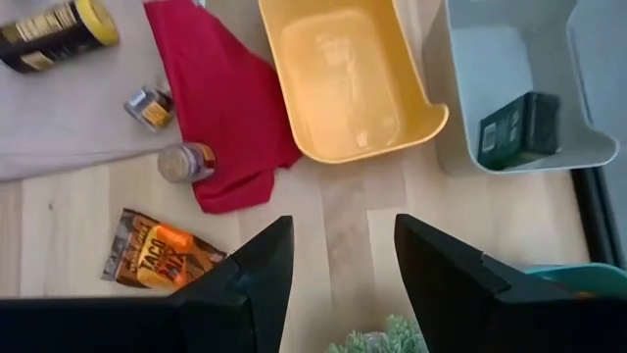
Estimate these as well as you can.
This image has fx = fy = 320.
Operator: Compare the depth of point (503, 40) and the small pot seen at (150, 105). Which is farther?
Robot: Point (503, 40)
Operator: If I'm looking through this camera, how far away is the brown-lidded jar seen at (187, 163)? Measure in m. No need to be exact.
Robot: 0.30 metres
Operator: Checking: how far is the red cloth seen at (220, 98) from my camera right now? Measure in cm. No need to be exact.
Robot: 32 centimetres
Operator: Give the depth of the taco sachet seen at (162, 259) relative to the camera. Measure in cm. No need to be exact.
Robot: 33 centimetres
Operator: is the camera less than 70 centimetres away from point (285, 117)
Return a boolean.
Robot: True
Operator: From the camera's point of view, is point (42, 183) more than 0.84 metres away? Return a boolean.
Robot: False
